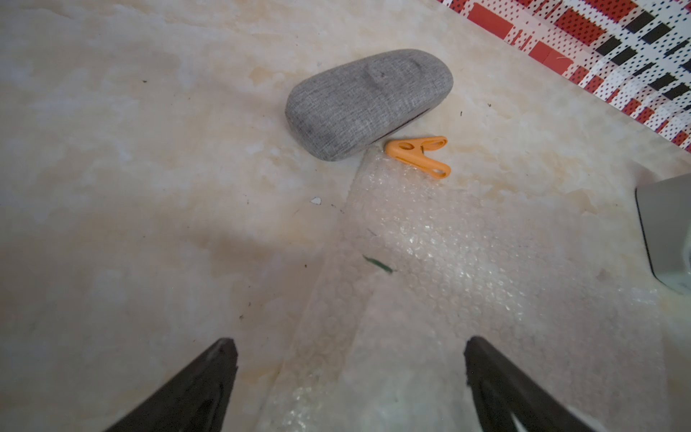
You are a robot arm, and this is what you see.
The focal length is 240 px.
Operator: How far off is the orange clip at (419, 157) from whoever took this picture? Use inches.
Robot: Depth: 8.0 in.
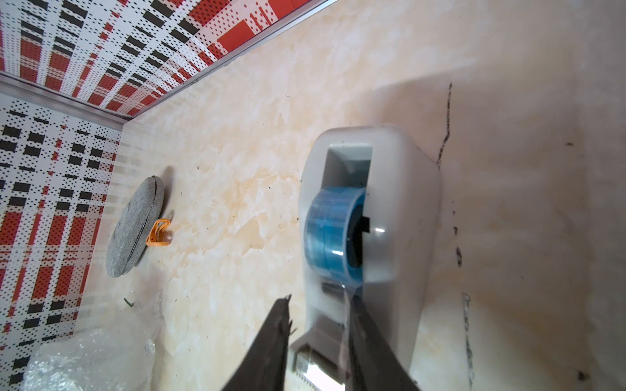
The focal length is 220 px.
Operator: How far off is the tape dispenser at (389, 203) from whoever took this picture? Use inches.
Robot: Depth: 3.3 in.
